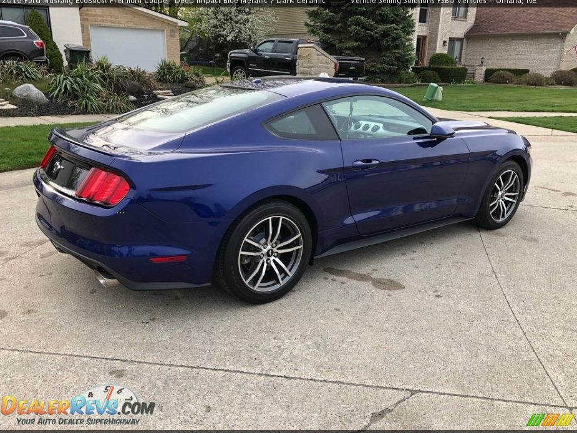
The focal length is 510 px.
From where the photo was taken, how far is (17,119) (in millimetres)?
10373

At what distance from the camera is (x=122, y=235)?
9.66ft

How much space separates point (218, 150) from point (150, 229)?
26.1 inches

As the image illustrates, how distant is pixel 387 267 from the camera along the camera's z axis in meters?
4.22

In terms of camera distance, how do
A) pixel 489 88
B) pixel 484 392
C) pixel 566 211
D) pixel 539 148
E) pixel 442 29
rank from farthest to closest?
pixel 442 29 > pixel 489 88 > pixel 539 148 > pixel 566 211 > pixel 484 392

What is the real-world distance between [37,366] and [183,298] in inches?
42.4

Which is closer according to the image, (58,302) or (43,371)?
(43,371)

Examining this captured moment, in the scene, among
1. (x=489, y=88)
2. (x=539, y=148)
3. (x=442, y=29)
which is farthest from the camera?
(x=442, y=29)

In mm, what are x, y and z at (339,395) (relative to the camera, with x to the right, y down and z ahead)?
(266, 928, 2639)

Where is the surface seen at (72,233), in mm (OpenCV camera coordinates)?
(-1326, 101, 3128)

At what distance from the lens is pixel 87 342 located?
9.96 ft

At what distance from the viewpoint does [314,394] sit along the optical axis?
8.66 ft

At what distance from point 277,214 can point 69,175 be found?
136 centimetres

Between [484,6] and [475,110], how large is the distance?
25444 millimetres

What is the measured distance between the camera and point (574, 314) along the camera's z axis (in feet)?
11.5

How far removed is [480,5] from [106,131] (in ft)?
128

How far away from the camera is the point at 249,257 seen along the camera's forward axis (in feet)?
11.2

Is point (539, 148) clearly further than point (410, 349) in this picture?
Yes

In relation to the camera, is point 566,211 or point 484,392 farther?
point 566,211

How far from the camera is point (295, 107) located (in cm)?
368

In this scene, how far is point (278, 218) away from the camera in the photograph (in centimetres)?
343

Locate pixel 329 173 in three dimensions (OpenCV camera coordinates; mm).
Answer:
(294, -310, 3642)

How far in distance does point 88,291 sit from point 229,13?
31.5m
